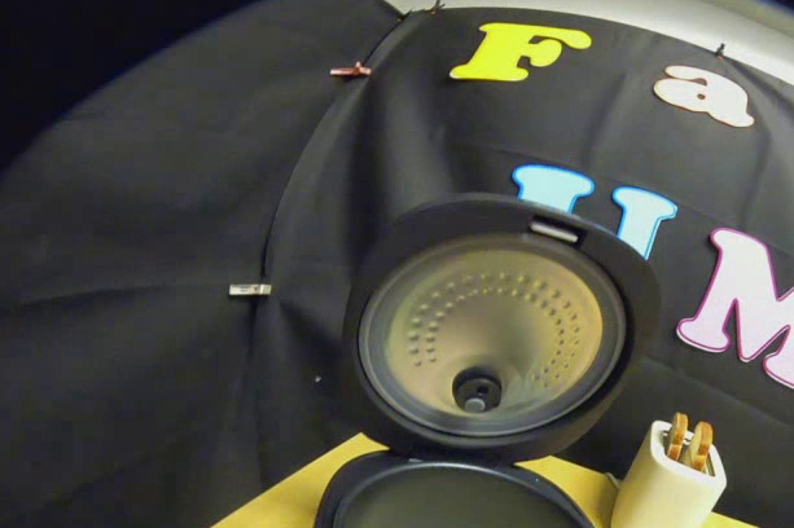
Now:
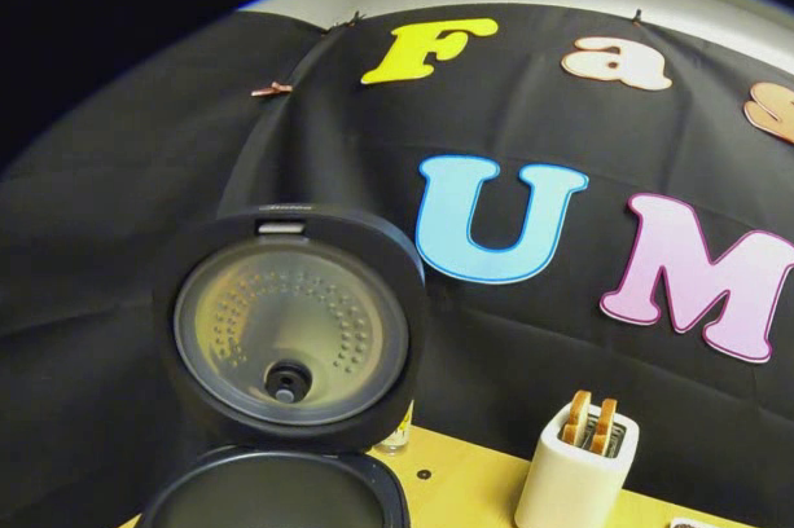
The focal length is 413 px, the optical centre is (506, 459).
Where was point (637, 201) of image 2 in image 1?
[719, 235]
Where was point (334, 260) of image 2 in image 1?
[586, 280]
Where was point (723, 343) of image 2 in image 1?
[779, 373]
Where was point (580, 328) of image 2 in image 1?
[657, 351]
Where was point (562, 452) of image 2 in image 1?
[673, 469]
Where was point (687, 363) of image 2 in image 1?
[746, 389]
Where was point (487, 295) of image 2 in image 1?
hidden
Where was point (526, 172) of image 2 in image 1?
[619, 194]
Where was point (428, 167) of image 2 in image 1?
[521, 175]
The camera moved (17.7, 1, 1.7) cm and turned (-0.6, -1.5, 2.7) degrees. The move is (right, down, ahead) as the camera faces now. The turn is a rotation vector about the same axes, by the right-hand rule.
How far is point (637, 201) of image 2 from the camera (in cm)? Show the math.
In image 1: (719, 235)
Lens distortion: too large to triangulate
Estimated depth ≈ 61.4 cm
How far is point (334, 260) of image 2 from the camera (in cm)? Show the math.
In image 1: (586, 280)
Lens distortion: too large to triangulate
Estimated depth ≈ 24.2 cm
